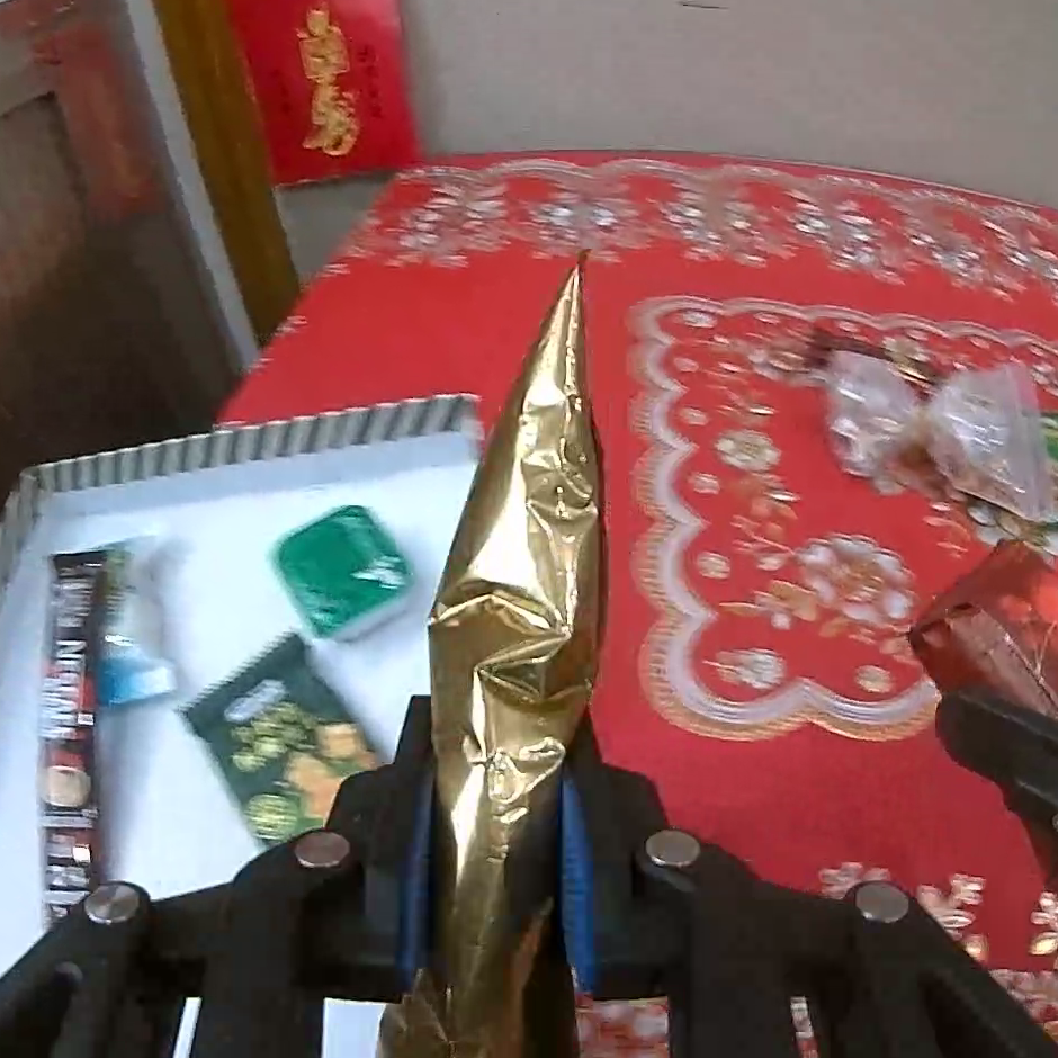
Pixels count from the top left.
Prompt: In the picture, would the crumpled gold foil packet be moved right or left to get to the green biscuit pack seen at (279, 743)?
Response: left

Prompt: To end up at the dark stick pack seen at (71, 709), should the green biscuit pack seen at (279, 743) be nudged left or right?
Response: left

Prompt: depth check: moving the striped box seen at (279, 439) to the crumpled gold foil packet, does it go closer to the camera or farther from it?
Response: closer

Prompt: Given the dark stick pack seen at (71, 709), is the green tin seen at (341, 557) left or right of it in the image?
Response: right

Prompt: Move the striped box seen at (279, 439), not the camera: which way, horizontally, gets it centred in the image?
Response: right

